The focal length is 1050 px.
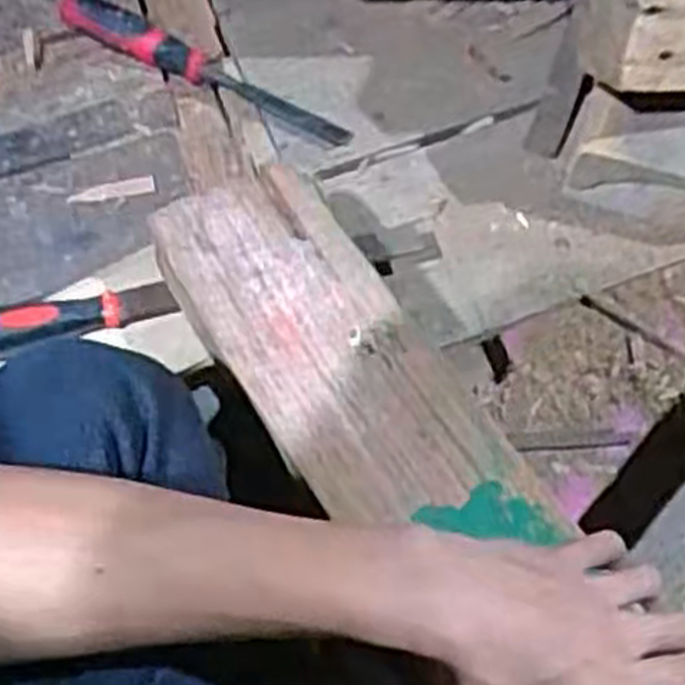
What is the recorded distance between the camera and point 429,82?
804 millimetres

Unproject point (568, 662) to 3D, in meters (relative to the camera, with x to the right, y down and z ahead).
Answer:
(0.089, 0.126, 0.412)

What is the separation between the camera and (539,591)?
0.423 meters

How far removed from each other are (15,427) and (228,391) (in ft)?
0.508

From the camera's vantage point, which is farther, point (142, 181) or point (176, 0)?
point (176, 0)

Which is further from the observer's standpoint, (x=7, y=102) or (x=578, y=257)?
(x=7, y=102)

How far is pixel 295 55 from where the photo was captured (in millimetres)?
817

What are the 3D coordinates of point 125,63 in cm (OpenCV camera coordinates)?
(-16.8, -21.4, 81.6)

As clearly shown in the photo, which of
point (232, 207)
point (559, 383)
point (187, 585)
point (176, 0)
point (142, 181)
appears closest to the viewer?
point (187, 585)

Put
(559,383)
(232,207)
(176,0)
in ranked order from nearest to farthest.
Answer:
(232,207), (559,383), (176,0)

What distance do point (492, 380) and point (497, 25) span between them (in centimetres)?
30.4

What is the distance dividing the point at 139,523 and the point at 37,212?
17.05 inches

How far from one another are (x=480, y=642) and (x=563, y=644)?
0.037 m

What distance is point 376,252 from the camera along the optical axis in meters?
0.678

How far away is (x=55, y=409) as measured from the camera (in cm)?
44.7

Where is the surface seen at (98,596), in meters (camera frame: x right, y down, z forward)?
(-0.091, 0.094, 0.384)

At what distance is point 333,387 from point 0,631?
8.95 inches

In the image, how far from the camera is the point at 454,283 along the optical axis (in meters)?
0.714

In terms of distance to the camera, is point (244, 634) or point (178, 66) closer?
point (244, 634)

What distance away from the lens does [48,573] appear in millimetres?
377

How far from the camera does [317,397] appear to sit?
1.807 ft

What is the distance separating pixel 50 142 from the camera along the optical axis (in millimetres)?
790

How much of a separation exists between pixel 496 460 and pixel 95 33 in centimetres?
49.6
